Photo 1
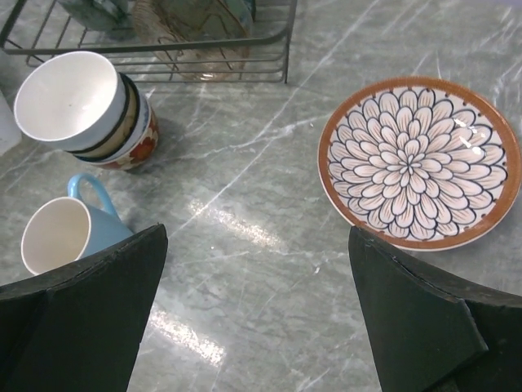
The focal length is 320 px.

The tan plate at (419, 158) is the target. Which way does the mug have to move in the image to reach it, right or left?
right
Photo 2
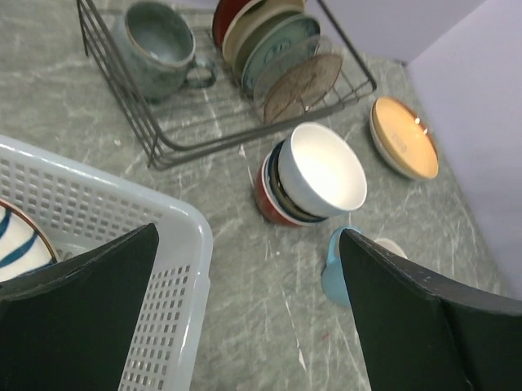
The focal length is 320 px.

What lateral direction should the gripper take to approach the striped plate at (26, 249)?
left
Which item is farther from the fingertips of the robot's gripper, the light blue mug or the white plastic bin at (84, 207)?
the light blue mug
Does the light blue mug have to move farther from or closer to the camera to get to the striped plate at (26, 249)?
closer
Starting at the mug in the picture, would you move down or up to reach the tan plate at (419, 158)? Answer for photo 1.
up
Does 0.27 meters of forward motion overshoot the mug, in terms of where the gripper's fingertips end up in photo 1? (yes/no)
yes
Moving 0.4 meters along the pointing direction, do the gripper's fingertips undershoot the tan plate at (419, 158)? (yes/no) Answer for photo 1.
no
